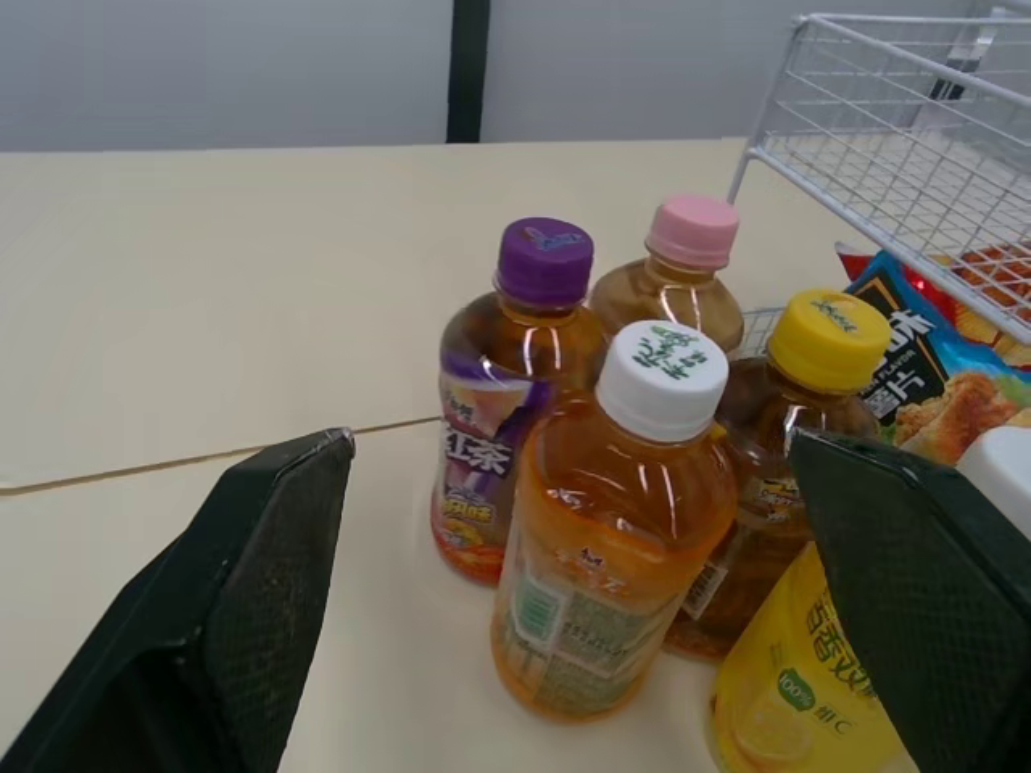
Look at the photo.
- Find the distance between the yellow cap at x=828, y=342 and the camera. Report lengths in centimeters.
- 17.1 cm.
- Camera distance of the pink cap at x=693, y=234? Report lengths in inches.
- It's about 8.5 in away.
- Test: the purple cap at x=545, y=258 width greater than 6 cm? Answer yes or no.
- No.
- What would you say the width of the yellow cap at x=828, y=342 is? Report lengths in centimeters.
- I'd estimate 2.9 cm.
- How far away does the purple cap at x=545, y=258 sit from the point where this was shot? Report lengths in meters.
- The depth is 0.186 m.
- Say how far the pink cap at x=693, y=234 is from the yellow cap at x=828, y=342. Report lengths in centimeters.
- ~6.5 cm
